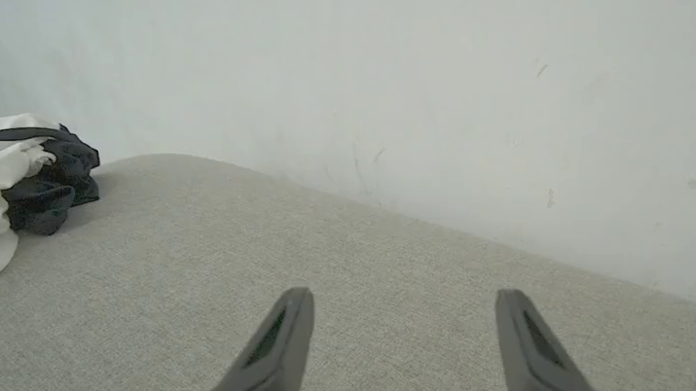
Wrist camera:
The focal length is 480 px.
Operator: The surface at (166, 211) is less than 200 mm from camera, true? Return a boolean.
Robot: False
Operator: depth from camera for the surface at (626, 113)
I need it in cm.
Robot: 39.8 cm
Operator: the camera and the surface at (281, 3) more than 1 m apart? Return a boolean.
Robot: False
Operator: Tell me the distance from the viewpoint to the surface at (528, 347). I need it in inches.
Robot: 3.1 in
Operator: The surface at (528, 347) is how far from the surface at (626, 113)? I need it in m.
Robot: 0.395 m
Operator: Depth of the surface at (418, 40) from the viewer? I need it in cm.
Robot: 50.7 cm
